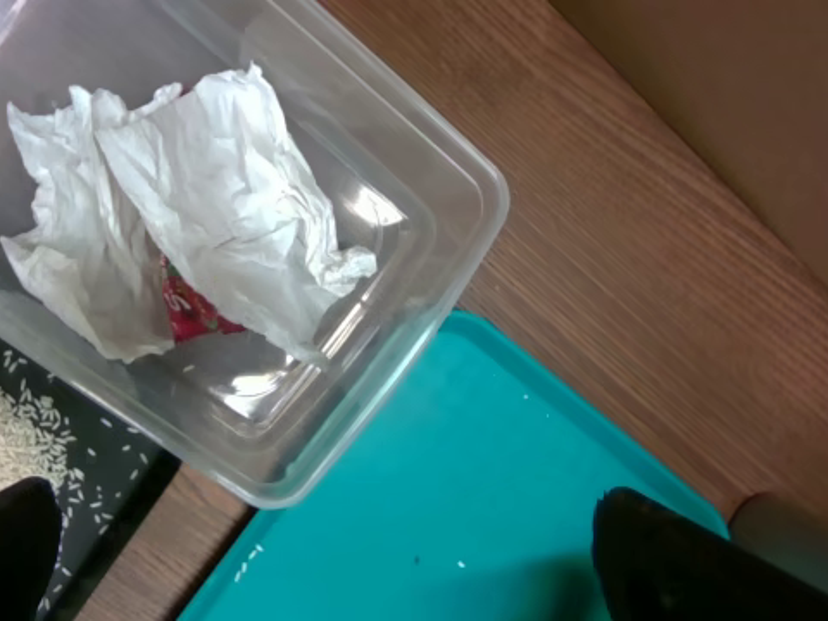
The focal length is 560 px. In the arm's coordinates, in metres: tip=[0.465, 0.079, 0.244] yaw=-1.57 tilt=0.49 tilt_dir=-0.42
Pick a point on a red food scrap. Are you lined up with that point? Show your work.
Red food scrap: at (187, 311)
Spot straight below the gripper: (242, 363)
Offset right in the image ≈ -0.031 m
Offset up in the image ≈ 0.031 m
Image right, in the arm's axes = (cos(yaw), sin(yaw)) = (cos(-1.57), sin(-1.57)) = (0.001, -1.000)
Image up, in the arm's axes = (-sin(yaw), cos(yaw)) = (1.000, 0.001)
Move = offset right × image right + offset up × image up = -0.031 × (0.001, -1.000) + 0.031 × (1.000, 0.001) = (0.031, 0.031) m
New position = tip + move = (0.465, 0.079) + (0.031, 0.031) = (0.496, 0.110) m
Distance to move = √(0.031² + 0.031²) = 0.044 m
Lined up (within 0.02 m)? 0.044 ≥ 0.02, so no
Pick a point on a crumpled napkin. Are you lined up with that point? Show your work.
Crumpled napkin: at (207, 181)
Spot straight below the gripper: (242, 363)
Offset right in the image ≈ -0.022 m
Offset up in the image ≈ 0.099 m
Image right, in the arm's axes = (cos(yaw), sin(yaw)) = (cos(-1.57), sin(-1.57)) = (0.001, -1.000)
Image up, in the arm's axes = (-sin(yaw), cos(yaw)) = (1.000, 0.001)
Move = offset right × image right + offset up × image up = -0.022 × (0.001, -1.000) + 0.099 × (1.000, 0.001) = (0.099, 0.022) m
New position = tip + move = (0.465, 0.079) + (0.099, 0.022) = (0.564, 0.101) m
Distance to move = √(0.099² + 0.022²) = 0.101 m
Lined up (within 0.02 m)? 0.101 ≥ 0.02, so no
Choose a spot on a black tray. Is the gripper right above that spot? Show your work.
Black tray: at (95, 452)
Spot straight below the gripper: (242, 363)
Offset right in the image ≈ -0.084 m
Offset up in the image ≈ -0.052 m
Image right, in the arm's axes = (cos(yaw), sin(yaw)) = (cos(-1.57), sin(-1.57)) = (0.001, -1.000)
Image up, in the arm's axes = (-sin(yaw), cos(yaw)) = (1.000, 0.001)
Move = offset right × image right + offset up × image up = -0.084 × (0.001, -1.000) + (-0.052) × (1.000, 0.001) = (-0.052, 0.084) m
New position = tip + move = (0.465, 0.079) + (-0.052, 0.084) = (0.413, 0.163) m
Distance to move = √((-0.052)² + 0.084²) = 0.099 m
Lined up (within 0.02 m)? 0.099 ≥ 0.02, so no
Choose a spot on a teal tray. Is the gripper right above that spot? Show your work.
Teal tray: at (501, 483)
Spot straight below the gripper: (242, 363)
Offset right in the image ≈ 0.169 m
Offset up in the image ≈ -0.081 m
Image right, in the arm's axes = (cos(yaw), sin(yaw)) = (cos(-1.57), sin(-1.57)) = (0.001, -1.000)
Image up, in the arm's axes = (-sin(yaw), cos(yaw)) = (1.000, 0.001)
Move = offset right × image right + offset up × image up = 0.169 × (0.001, -1.000) + (-0.081) × (1.000, 0.001) = (-0.081, -0.169) m
New position = tip + move = (0.465, 0.079) + (-0.081, -0.169) = (0.384, -0.090) m
Distance to move = √((-0.081)² + (-0.169)²) = 0.187 m
Lined up (within 0.02 m)? 0.187 ≥ 0.02, so no
